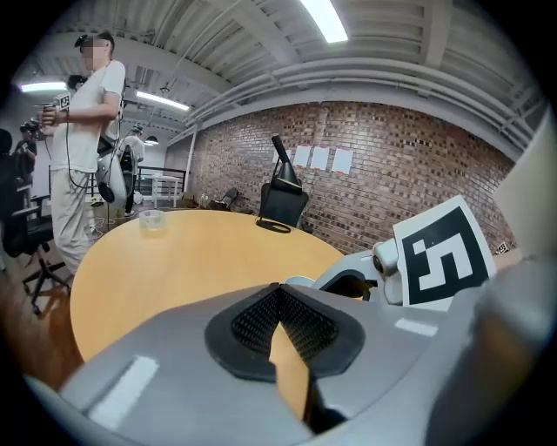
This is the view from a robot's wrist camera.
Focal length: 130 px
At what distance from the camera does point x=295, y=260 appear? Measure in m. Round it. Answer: About 0.47 m.
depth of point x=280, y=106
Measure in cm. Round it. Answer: About 187 cm.
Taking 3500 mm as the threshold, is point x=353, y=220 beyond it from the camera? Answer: No.
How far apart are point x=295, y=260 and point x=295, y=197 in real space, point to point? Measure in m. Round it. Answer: About 1.02 m.
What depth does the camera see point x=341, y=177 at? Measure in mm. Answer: About 1480 mm.
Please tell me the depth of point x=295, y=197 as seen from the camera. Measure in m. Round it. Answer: About 1.40 m.
